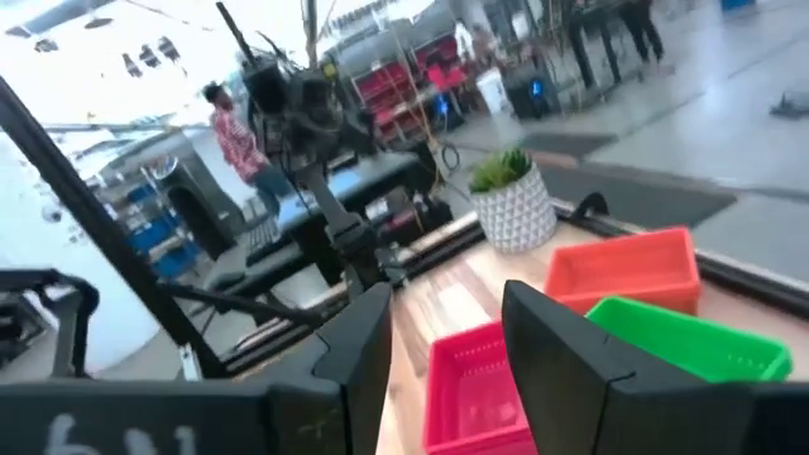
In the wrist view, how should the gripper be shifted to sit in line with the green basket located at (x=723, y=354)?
right: 25.5 cm, down: 16.1 cm

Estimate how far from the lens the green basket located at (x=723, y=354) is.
33.8 cm

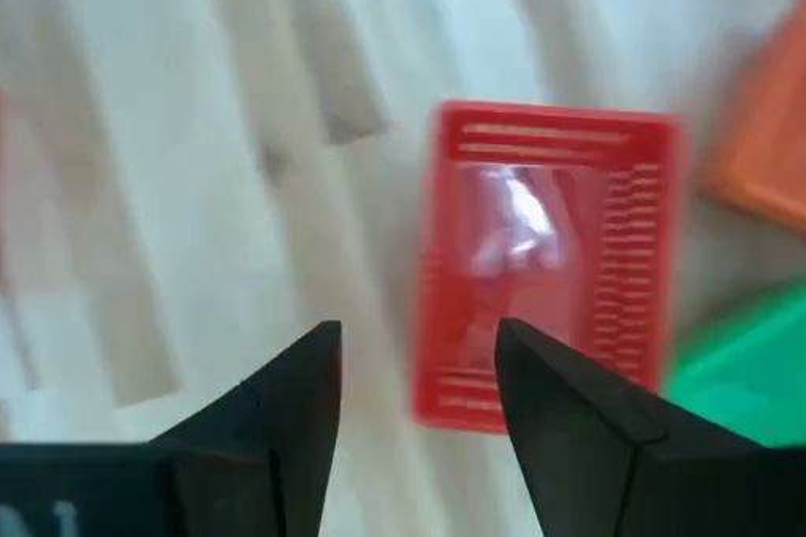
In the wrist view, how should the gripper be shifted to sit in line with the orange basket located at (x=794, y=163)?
right: 23.2 cm, up: 0.2 cm

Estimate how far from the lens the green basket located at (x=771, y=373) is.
29.3 cm

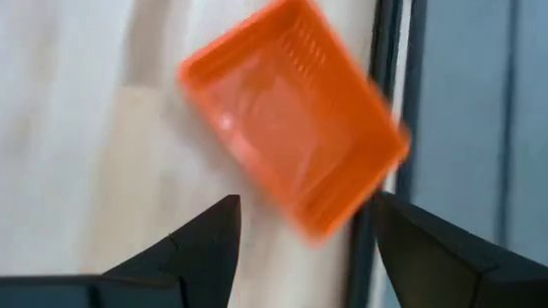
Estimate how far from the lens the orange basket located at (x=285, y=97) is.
31.6 cm

